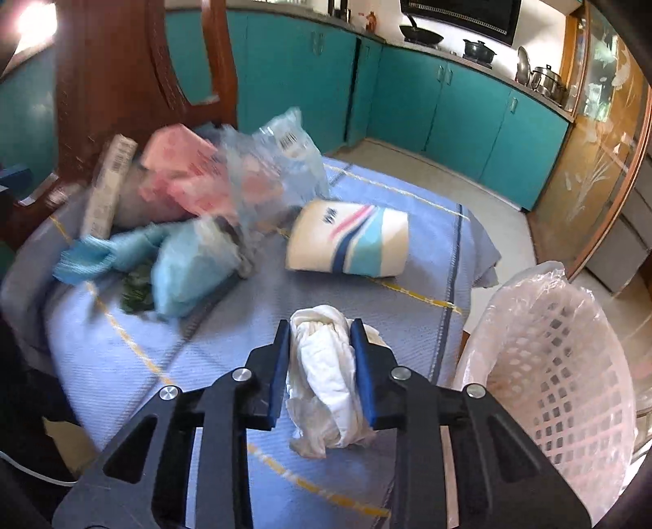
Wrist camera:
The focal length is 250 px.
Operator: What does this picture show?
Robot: Your black gripper holds a crumpled white tissue over a blue-covered chair seat with a paper cup and crumpled plastic on it, beside a lined waste basket in a kitchen with teal cabinets.
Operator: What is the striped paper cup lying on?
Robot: The blue chair seat
Operator: Find the depth of point x=309, y=204. Answer in centimetres. A rough figure will do.
Robot: Around 21 centimetres.
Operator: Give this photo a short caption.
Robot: Gripper holding crumpled white tissue
Operator: Between the crumpled white tissue seen at x=326, y=379 and point x=133, y=282, which is nearer the lens?
Robot: The nearer one is the crumpled white tissue seen at x=326, y=379.
Operator: How far off is the blue seat cushion seen at x=204, y=358 from whoever took this picture? Answer in centimetres. A rough figure will do.
Robot: It's about 14 centimetres away.
